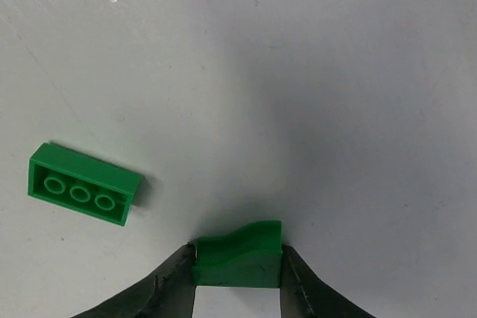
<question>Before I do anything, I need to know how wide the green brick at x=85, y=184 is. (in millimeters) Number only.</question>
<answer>19</answer>
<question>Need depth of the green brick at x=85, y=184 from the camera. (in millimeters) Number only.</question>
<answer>120</answer>
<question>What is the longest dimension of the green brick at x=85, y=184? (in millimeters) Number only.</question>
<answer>32</answer>
